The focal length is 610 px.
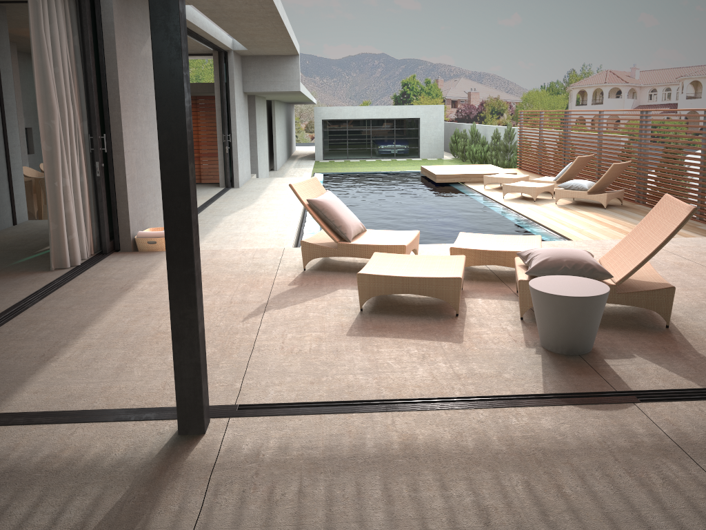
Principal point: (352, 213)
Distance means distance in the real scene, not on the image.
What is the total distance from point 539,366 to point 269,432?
1.64 metres

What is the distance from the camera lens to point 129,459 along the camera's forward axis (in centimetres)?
262

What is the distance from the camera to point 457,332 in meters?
4.11

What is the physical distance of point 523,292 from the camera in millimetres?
4281

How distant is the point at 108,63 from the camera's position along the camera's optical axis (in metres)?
6.38

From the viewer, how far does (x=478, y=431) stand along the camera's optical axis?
9.17ft

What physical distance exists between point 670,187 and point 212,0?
7.90 m

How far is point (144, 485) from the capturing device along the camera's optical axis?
2432 millimetres

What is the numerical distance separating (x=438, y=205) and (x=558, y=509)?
948 centimetres

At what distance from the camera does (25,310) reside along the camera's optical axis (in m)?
4.72

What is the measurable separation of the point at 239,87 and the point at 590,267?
40.9 feet

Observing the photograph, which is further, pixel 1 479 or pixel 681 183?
pixel 681 183

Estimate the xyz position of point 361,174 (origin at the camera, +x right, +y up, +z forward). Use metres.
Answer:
(0.25, 1.12, 17.62)

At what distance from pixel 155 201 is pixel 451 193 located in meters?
7.31

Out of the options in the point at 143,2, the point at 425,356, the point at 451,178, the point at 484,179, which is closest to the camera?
the point at 425,356

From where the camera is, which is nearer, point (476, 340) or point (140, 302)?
point (476, 340)

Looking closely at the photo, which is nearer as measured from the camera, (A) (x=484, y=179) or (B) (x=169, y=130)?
(B) (x=169, y=130)

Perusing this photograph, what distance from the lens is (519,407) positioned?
9.89 feet

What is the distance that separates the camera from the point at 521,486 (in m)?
2.38

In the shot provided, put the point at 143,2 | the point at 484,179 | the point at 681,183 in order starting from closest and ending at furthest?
the point at 143,2 < the point at 681,183 < the point at 484,179

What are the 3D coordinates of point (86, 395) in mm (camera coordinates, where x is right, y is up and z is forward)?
(-1432, -974, 3275)

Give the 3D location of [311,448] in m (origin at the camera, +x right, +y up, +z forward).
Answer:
(-0.18, -1.03, 2.68)

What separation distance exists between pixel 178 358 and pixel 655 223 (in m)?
3.47
